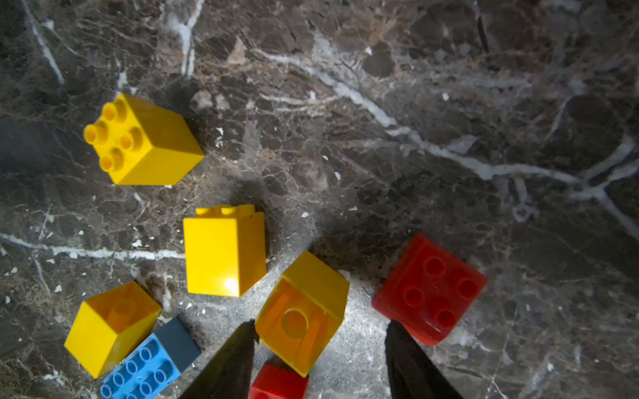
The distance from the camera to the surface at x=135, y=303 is 16 cm.
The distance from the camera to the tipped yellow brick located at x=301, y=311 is 10 cm.
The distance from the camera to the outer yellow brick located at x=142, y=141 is 11 cm.
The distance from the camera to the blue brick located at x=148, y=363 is 15 cm.
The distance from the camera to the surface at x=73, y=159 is 17 cm.
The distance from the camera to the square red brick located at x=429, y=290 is 11 cm.
